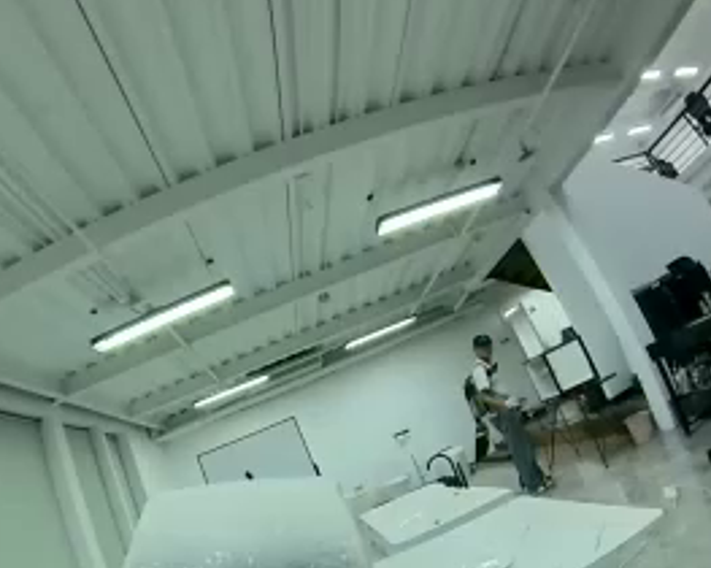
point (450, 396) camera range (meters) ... 5.26
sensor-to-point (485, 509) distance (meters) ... 2.11
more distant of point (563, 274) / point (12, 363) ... point (563, 274)
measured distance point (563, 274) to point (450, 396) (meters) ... 2.03
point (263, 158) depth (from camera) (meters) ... 2.40
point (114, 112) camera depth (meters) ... 1.71
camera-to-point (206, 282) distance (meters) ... 3.38
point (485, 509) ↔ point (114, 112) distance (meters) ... 2.84
